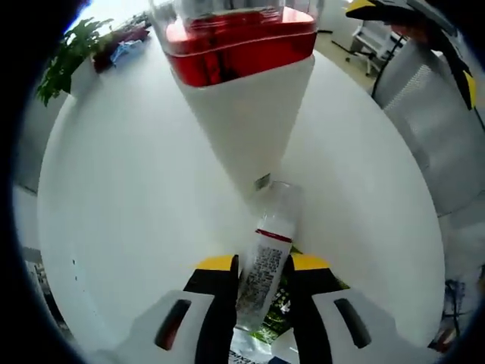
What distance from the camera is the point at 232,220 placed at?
138 mm

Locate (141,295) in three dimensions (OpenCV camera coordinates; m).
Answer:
(-0.133, 0.123, 0.112)

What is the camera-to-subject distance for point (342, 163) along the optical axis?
154mm

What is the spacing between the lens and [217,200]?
0.468ft

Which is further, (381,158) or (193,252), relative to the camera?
(381,158)

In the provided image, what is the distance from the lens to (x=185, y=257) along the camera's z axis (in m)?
0.128

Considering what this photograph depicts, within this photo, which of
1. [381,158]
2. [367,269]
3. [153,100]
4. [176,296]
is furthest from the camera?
[153,100]

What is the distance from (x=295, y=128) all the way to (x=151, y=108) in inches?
8.06

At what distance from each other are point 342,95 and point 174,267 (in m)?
0.299

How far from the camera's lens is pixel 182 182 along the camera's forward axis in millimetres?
146

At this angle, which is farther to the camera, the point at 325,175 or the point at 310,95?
the point at 310,95

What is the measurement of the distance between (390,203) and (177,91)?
12.62 inches

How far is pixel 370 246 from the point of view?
0.431 feet

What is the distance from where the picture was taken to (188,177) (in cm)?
14.8

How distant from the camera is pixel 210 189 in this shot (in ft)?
0.475

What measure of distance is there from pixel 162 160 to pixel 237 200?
0.316ft

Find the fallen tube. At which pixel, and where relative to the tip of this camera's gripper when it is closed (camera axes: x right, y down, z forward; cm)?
[264, 269], offset (0.6, 0.7, -2.4)

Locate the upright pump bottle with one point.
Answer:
(242, 114)

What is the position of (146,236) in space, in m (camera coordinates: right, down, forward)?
(-0.116, 0.051, 0.131)
